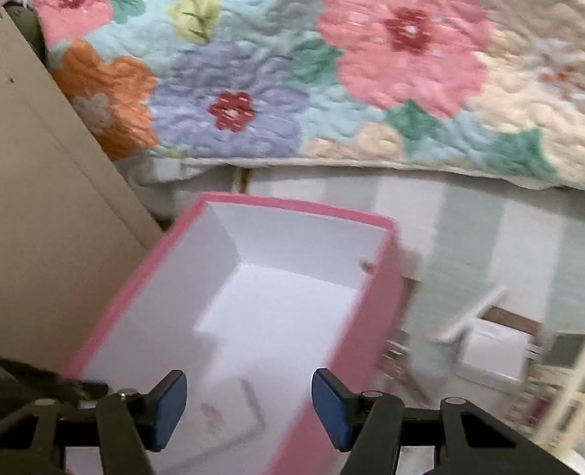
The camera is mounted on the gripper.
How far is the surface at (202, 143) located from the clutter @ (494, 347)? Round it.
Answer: Roughly 0.34 m in a straight line.
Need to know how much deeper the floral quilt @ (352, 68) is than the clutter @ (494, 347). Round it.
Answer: It's 0.06 m farther away.
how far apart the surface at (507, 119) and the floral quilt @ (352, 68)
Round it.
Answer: Looks like 0.15 m.
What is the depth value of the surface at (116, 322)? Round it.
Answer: Somewhere near 0.31 m.
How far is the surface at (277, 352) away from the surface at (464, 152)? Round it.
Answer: I get 0.25 m.
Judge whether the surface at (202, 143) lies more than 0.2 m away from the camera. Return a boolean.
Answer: true
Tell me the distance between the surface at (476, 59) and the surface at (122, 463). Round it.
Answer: About 0.33 m.
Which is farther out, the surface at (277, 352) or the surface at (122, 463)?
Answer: It would be the surface at (277, 352).
